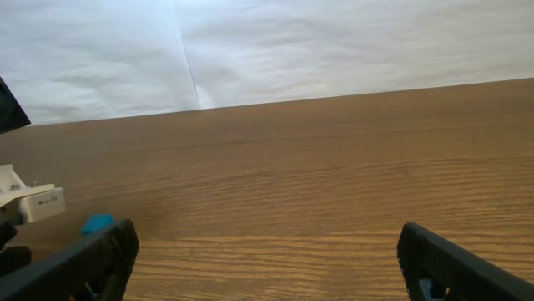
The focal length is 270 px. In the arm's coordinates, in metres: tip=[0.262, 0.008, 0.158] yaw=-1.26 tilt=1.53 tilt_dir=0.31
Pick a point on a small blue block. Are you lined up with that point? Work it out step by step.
Small blue block: at (98, 221)
Where the gripper would land if lowered vertically: below the image
Gap right in the image ≈ -0.231 m
Gap up in the image ≈ 0.174 m
Image right, in the arm's axes = (cos(yaw), sin(yaw)) = (cos(-1.26), sin(-1.26)) = (0.306, -0.952)
Image up, in the arm's axes = (-sin(yaw), cos(yaw)) = (0.952, 0.306)
Move = gap right * image right + gap up * image up = -0.231 * (0.306, -0.952) + 0.174 * (0.952, 0.306) = (0.095, 0.273) m
Target = tip + move = (0.262, 0.008) + (0.095, 0.273) = (0.357, 0.281) m
Length of the move = sqrt(0.095^2 + 0.273^2) = 0.289 m
Lined up (within 0.02 m)? 0.289 >= 0.02, so no
